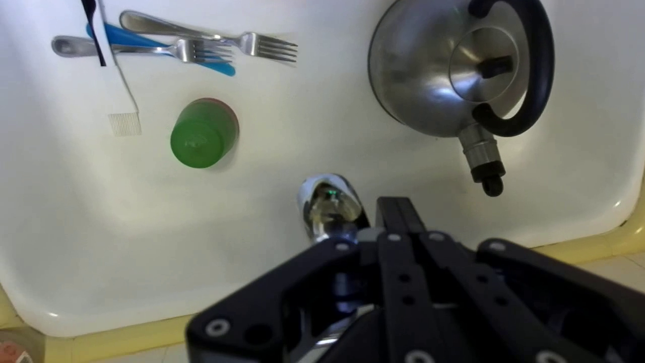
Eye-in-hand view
Of point 630,147 and point 142,173, the one nearer the lens is point 630,147.
The image puts point 201,153 at a depth of 408 mm.
The 3D distance between point 182,318 and point 142,173 comes to 209 mm.
The camera's distance to point 130,214 comes out to 527 mm.
From the lens, point 182,318 is about 423 mm away.
